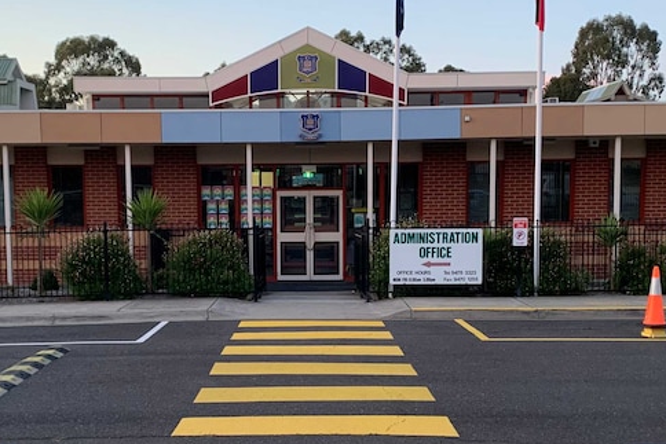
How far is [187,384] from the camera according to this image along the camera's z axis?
8685 mm

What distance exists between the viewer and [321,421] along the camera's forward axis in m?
7.17

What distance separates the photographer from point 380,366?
31.8ft

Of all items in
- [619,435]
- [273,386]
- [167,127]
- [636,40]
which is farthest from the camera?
[636,40]

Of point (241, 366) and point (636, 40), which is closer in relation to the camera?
point (241, 366)

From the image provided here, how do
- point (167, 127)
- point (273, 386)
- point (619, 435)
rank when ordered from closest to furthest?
point (619, 435)
point (273, 386)
point (167, 127)

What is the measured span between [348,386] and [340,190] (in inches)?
463

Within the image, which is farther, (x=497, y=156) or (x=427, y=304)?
(x=497, y=156)

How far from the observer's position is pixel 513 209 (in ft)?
67.4

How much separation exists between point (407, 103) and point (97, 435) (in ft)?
65.6

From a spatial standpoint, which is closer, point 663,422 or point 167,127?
point 663,422

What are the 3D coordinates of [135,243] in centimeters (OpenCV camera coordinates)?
(-464, 52, 1814)

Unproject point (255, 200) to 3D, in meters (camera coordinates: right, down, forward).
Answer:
(-2.01, -0.56, 20.14)

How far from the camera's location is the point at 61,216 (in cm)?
2014

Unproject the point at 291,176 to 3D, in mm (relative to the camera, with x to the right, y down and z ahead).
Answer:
(-1089, -1155, 20131)

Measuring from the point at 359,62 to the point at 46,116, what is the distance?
804cm

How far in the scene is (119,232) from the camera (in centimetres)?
1649

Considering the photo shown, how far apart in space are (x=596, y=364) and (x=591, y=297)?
21.6ft

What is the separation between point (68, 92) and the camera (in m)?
68.4

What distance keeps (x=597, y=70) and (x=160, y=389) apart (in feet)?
232

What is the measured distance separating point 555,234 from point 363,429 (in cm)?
1097

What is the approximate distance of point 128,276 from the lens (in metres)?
16.3

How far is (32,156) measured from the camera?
64.9ft
